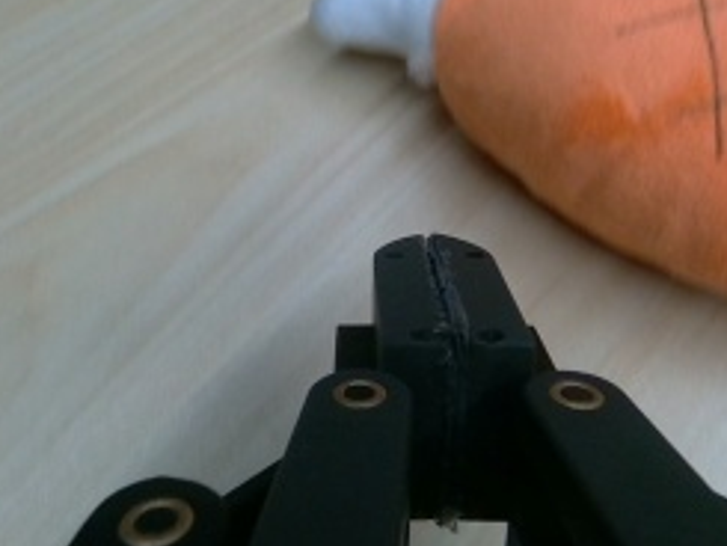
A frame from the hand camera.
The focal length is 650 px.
depth of pixel (x=170, y=256)
Tell me briefly. Roughly 150 millimetres from the viewpoint.
Depth to pixel (x=66, y=4), please. Tell me briefly. About 183 millimetres.
For this image, is the camera closer to pixel (x=568, y=458) or not, when compared with pixel (x=60, y=434)? yes
Depth reading at pixel (x=580, y=16)? Tell me briefly. Depth: 130 millimetres.
How far into the scene is pixel (x=66, y=357), counting from the camera? Tell me briefly. The camera is 139 millimetres from pixel (x=66, y=357).
Find the real distance, not the image one, between pixel (x=170, y=256) and pixel (x=221, y=241). Tell me briefly. Just about 12 millimetres.
